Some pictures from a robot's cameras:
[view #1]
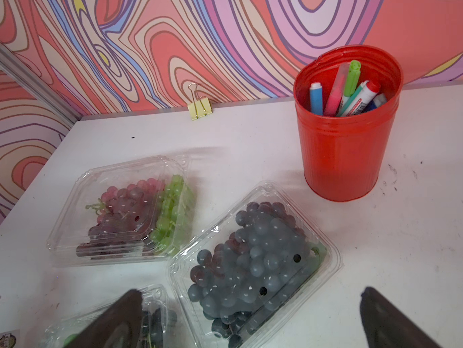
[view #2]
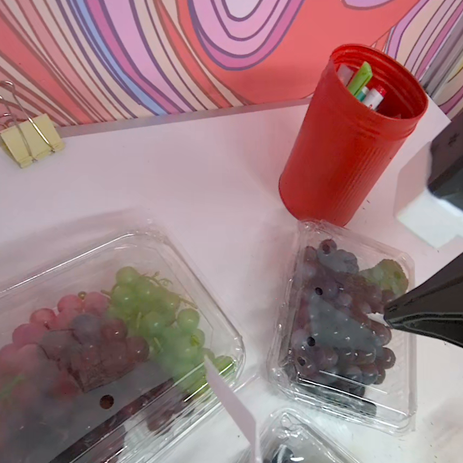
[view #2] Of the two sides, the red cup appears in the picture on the right.
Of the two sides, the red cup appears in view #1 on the right.
